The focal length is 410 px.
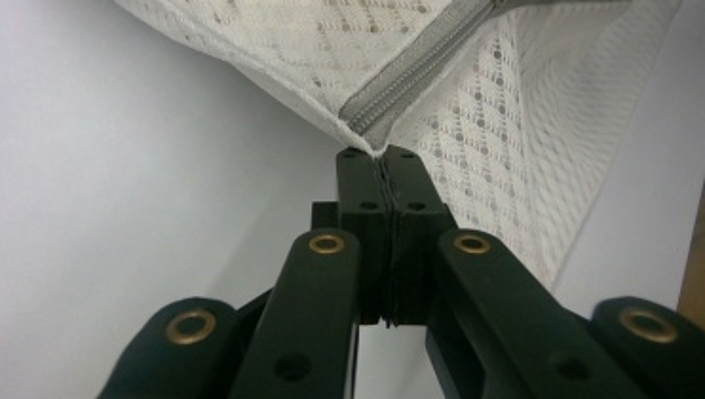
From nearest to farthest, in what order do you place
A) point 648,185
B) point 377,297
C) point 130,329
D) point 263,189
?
1. point 377,297
2. point 130,329
3. point 263,189
4. point 648,185

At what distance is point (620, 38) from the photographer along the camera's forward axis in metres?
0.218

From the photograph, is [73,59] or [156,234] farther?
[73,59]

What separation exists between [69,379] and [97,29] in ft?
0.460

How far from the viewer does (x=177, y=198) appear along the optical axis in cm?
15.4

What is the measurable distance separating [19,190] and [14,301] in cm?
4.0

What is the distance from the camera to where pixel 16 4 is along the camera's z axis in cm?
17.3

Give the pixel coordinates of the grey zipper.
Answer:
[420,65]

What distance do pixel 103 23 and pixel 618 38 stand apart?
0.827 ft

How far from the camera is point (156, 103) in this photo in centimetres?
16.7

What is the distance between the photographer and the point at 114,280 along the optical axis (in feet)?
0.460

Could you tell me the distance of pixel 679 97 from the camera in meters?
0.208

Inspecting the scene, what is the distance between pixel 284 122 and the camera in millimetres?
172

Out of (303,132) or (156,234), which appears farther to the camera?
(303,132)

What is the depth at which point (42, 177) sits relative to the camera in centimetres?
14.9

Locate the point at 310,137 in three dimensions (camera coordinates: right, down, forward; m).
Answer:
(-0.017, -0.026, 0.171)

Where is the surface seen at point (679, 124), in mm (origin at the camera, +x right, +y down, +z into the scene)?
(159, -37, 202)

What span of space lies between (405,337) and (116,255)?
10.6cm
